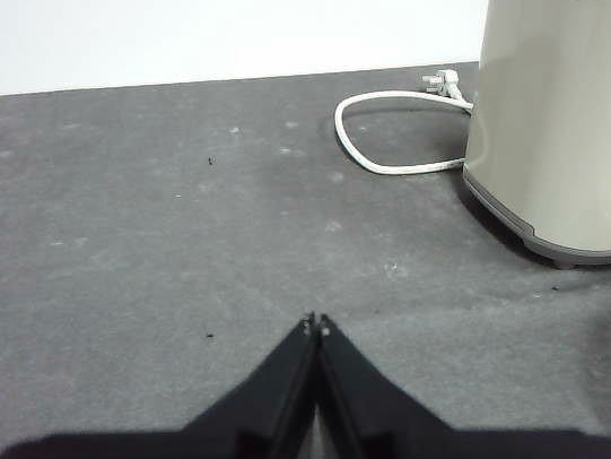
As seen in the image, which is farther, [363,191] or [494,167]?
[363,191]

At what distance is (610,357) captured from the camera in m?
0.28

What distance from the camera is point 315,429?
25.2cm

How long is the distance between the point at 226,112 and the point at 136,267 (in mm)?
314

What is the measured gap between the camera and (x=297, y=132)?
1.870 feet

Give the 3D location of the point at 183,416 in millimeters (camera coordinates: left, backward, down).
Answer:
(61, -258, 93)

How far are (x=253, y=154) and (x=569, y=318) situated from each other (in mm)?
329

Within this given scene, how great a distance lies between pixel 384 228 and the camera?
0.40m

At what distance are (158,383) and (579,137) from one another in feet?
0.90

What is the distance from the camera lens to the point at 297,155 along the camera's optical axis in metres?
0.52

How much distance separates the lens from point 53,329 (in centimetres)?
31.4

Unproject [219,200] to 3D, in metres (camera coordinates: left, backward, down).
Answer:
(0.074, -0.443, -0.025)

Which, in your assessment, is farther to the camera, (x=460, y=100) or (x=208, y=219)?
(x=460, y=100)

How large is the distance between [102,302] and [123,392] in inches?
3.20

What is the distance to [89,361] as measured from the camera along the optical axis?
0.29 meters

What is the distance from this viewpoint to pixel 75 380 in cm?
28.1

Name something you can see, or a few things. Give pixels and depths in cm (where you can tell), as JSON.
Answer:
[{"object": "toaster", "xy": [578, 115], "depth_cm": 28.9}, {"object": "white power cord", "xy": [366, 163]}]

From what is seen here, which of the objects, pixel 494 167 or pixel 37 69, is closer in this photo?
pixel 494 167
